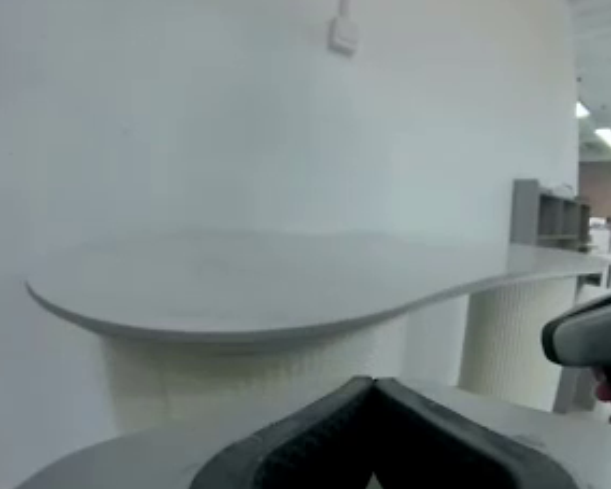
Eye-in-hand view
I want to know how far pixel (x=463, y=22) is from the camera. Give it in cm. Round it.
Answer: approx. 112 cm
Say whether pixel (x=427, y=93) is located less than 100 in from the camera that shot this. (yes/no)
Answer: yes
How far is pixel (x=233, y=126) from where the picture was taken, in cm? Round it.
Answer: approx. 81 cm
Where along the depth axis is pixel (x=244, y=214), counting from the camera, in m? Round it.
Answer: approx. 0.86 m
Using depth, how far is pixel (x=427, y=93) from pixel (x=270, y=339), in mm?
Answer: approx. 1146 mm
